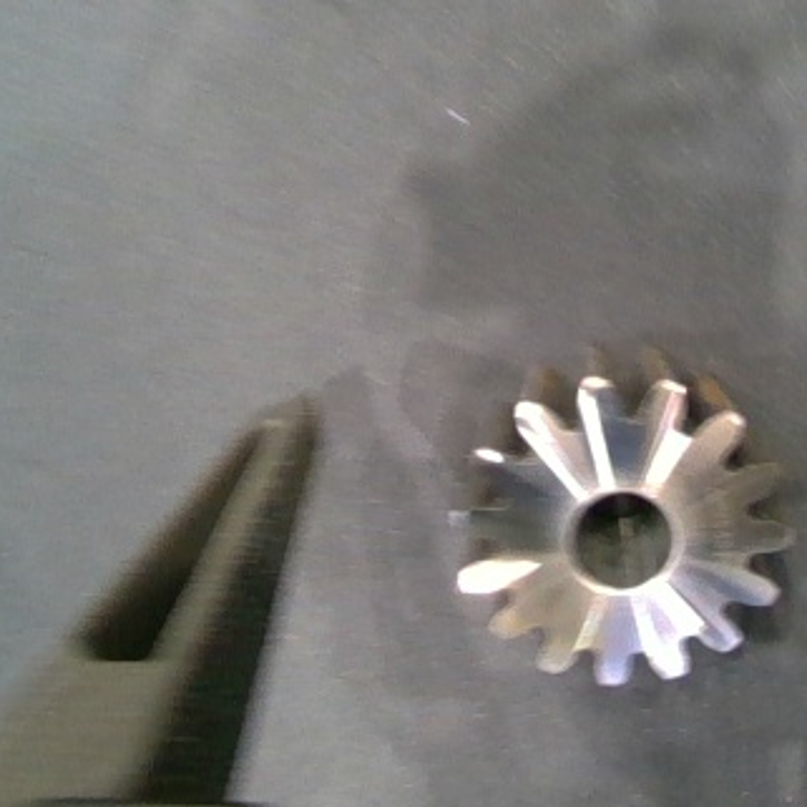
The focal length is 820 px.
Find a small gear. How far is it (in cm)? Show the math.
Pixel: (619, 524)
Opposite edges: (491, 492), (755, 555)
Size in pixels = sqrt((755 - 491)^2 + (555 - 492)^2) = 271 px
Actual size ≈ 4.4 cm
Distance from the camera = focal length * actual size / size in pixels = 820 * 4.4 / 271 = 13.3 cm
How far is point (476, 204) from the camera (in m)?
0.140
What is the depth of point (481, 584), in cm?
13.5
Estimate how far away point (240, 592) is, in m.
0.088
